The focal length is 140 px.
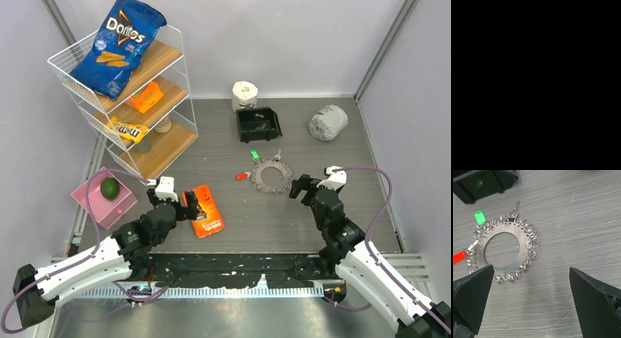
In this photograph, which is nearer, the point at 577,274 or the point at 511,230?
the point at 577,274

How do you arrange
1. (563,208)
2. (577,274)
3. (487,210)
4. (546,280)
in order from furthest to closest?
(487,210) → (563,208) → (546,280) → (577,274)

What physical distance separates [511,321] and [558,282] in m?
0.109

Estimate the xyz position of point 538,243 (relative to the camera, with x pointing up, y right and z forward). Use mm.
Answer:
(22, 3, 285)

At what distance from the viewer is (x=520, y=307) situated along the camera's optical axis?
24.8 centimetres

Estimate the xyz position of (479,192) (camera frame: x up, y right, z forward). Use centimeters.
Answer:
(16.2, -15.0, 35.2)

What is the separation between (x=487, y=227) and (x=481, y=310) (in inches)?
9.94

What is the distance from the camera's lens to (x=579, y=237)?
271 mm

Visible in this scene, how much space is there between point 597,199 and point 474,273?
11.27 inches

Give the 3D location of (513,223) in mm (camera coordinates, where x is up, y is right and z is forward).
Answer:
(72, -54, 315)

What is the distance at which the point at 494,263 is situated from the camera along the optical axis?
29.2 cm

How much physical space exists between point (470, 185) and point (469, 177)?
2.4cm

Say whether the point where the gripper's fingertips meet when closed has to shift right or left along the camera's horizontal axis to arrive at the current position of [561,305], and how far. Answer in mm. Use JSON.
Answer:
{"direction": "right", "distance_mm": 49}

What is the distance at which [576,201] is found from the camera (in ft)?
0.987

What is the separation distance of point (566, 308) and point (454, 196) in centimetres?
43.8

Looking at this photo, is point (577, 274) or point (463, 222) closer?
point (577, 274)

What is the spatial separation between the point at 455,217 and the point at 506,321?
307 millimetres

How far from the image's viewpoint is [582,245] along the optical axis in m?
0.264

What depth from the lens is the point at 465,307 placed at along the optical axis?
0.090 metres

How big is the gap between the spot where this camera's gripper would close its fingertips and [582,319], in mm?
68

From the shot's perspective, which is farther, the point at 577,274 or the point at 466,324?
the point at 577,274

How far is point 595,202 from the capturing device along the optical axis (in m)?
0.290

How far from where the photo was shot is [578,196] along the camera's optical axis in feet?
0.999

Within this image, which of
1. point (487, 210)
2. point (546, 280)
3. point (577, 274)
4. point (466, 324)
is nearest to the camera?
point (466, 324)

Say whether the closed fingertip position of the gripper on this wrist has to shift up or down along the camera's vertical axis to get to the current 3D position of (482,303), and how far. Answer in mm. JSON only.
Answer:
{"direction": "down", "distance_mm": 26}

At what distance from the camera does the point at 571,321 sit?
0.223m

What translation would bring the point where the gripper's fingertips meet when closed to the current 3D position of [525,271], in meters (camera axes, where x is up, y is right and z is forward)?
(-0.016, -0.015, 0.121)
